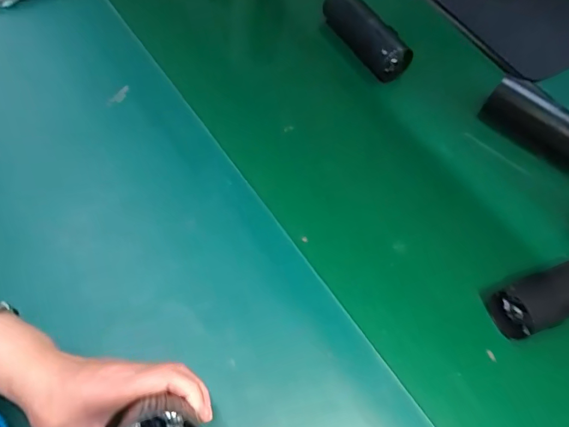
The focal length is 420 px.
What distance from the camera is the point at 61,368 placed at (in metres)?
0.29

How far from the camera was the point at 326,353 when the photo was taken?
0.41 meters

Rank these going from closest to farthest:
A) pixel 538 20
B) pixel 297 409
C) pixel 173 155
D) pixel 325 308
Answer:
1. pixel 297 409
2. pixel 325 308
3. pixel 173 155
4. pixel 538 20

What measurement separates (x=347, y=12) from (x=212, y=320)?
534 mm

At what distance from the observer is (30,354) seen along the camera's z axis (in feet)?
0.97

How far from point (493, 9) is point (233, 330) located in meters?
0.89

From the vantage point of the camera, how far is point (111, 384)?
0.28 metres

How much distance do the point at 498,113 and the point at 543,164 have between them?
96mm

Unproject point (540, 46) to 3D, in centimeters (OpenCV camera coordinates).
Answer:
(53.0, -34.4, 90.5)

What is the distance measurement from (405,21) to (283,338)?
1.01 m

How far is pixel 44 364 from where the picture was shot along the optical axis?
0.29 meters

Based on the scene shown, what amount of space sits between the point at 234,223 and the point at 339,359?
0.586ft

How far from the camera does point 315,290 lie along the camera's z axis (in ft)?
1.44

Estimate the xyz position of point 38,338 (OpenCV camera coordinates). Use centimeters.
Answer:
(-18.4, 9.4, 30.9)

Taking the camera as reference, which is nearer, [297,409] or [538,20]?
[297,409]

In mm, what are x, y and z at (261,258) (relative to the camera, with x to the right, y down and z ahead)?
(-25, 47, 445)

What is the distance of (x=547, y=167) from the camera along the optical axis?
2.003 ft

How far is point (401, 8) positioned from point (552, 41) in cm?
37.0

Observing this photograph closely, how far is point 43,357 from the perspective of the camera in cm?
29.7

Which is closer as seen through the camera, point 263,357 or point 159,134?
point 263,357

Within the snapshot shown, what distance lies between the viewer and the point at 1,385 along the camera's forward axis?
0.916 ft

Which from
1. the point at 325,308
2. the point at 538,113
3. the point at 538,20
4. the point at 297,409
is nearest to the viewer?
the point at 297,409
